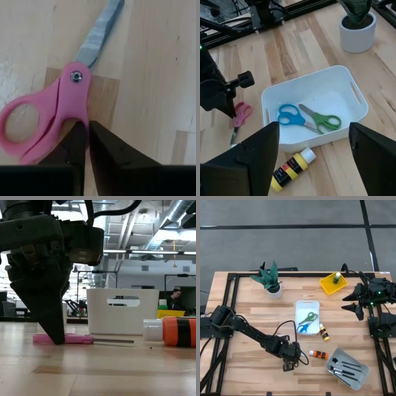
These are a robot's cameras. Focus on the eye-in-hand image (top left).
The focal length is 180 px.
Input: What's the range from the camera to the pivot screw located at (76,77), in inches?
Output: 3.9 inches
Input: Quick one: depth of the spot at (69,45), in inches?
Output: 3.9 inches
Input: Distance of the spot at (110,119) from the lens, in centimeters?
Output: 10.8 centimeters
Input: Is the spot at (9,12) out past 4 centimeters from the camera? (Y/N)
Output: Y
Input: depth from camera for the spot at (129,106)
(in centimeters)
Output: 11.0 centimeters
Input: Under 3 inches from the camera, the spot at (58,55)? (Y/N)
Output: N
